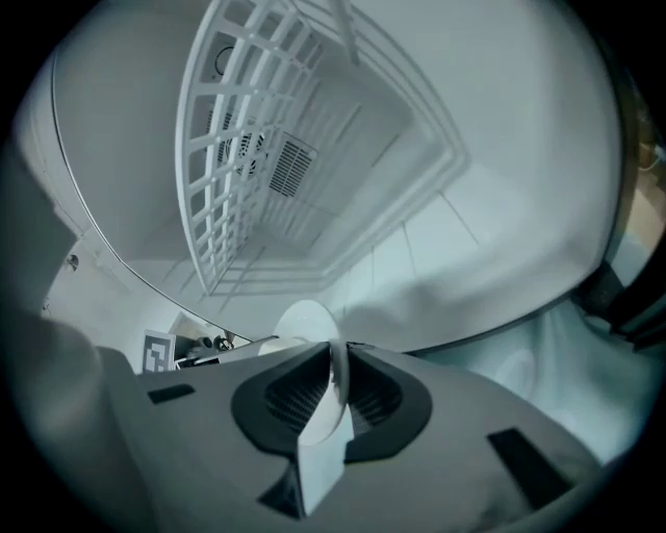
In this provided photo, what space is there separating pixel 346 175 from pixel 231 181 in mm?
155

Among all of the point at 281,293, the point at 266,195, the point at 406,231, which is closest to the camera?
the point at 406,231

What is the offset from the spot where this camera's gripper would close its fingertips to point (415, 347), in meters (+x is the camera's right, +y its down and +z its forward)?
(0.076, 0.018, 0.010)

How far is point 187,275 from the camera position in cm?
21.8

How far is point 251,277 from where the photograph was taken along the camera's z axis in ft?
0.929

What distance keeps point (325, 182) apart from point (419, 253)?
0.174 metres

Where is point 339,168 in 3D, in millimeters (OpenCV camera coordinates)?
(8, -140, 208)

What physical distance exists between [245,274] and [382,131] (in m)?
0.322

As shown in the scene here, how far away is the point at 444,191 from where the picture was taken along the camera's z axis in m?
0.147

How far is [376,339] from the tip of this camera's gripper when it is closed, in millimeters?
78

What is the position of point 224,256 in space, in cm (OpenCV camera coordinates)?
(-17.6, -1.2, 22.1)

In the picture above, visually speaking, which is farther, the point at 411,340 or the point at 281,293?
the point at 281,293

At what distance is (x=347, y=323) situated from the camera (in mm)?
215

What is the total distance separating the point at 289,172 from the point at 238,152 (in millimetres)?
122

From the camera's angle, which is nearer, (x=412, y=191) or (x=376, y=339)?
(x=376, y=339)

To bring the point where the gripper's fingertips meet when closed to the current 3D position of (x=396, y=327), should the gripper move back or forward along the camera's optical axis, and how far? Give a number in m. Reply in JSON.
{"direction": "forward", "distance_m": 0.034}

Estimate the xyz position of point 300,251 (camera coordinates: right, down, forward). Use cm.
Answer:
(-7.8, -3.0, 35.5)

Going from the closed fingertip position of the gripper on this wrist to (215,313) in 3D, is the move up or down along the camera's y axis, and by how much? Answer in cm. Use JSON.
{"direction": "down", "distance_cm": 3.0}

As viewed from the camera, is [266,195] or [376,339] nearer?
[376,339]

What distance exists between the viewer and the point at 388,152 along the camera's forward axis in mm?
178

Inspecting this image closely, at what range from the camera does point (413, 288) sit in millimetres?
142

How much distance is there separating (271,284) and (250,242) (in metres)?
0.106

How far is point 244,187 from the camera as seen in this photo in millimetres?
169

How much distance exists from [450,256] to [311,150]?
0.218m

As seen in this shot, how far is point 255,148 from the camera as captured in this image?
0.135 metres

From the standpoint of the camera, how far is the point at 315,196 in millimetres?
249

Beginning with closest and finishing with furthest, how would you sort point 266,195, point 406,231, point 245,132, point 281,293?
1. point 245,132
2. point 406,231
3. point 266,195
4. point 281,293
